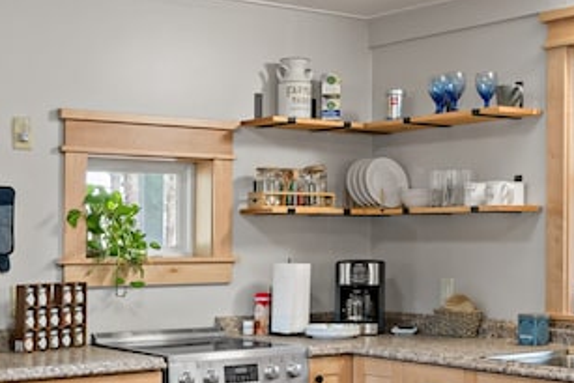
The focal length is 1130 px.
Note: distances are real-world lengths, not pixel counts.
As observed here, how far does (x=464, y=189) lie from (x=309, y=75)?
0.83m

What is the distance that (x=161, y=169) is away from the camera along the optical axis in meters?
4.75

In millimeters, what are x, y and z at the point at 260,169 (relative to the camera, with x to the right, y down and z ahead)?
(-111, -95, 4844)

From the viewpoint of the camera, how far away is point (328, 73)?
512cm

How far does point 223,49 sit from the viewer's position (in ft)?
15.8

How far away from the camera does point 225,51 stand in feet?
15.8

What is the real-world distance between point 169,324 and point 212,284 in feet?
0.86

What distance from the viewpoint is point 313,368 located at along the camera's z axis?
4244 millimetres

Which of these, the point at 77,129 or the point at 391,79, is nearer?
the point at 77,129

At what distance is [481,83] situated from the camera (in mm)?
4523

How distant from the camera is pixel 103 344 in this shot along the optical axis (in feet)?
14.2

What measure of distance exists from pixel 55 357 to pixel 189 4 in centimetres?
162

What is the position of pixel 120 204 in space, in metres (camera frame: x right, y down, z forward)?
(-0.65, 0.05, 4.43)

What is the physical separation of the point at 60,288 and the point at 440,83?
1734mm

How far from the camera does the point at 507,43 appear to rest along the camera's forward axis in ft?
15.2

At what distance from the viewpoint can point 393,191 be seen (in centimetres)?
506

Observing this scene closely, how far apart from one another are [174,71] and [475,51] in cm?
126

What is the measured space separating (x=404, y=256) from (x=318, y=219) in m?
0.43

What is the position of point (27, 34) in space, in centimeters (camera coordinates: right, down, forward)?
(-97, -59, 430)
